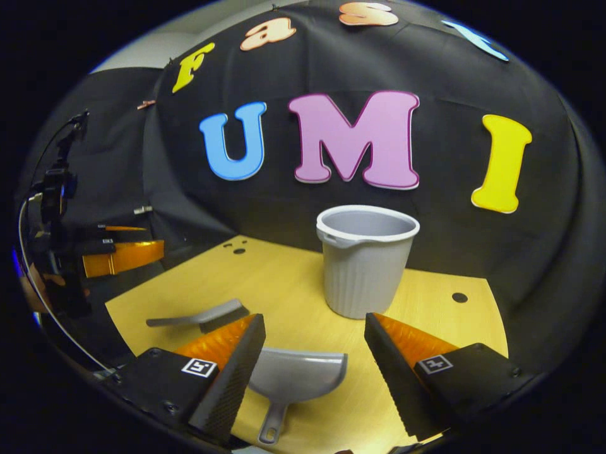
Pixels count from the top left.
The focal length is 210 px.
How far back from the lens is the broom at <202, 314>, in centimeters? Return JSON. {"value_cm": 37.7}
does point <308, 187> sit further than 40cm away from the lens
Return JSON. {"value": true}
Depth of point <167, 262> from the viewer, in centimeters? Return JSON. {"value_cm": 83.3}
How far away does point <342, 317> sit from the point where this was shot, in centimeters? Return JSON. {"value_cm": 43.8}
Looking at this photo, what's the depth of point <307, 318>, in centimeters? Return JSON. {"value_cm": 44.1}
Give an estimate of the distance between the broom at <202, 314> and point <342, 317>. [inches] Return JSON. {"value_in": 13.1}
